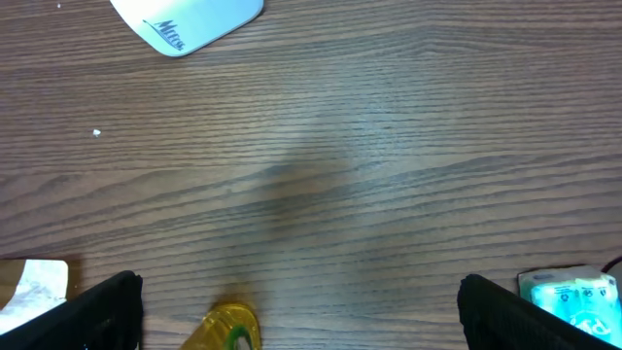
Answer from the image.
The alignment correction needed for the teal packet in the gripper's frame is 6.9 inches right and 3.4 inches down.
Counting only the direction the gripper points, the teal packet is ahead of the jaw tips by 3.3 inches.
